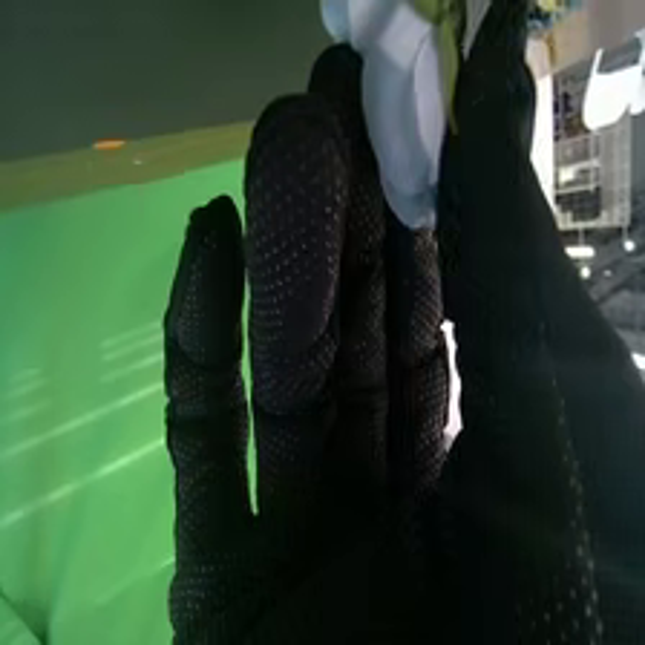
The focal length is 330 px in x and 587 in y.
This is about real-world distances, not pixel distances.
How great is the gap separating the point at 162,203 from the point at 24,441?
566mm

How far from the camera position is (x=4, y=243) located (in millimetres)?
894

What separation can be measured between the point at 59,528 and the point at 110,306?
0.43 meters

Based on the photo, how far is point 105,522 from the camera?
108.2cm

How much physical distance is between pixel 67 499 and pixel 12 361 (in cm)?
28.3

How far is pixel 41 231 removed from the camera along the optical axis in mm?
924

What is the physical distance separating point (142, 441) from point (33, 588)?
0.38m

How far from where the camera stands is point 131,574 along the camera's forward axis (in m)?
1.13

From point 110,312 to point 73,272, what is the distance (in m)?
0.12

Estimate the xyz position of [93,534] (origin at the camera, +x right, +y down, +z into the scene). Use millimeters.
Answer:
(-769, 399, 1068)

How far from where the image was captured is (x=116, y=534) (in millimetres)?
1100

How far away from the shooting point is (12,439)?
952mm

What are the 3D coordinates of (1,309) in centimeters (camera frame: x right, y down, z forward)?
(-91.2, -1.7, 90.9)

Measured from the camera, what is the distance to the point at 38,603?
1.02 meters

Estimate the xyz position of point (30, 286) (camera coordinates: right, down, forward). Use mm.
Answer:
(-851, -55, 929)

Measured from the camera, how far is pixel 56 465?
1.00m

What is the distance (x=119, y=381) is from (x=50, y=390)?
0.590 feet

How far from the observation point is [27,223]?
908mm
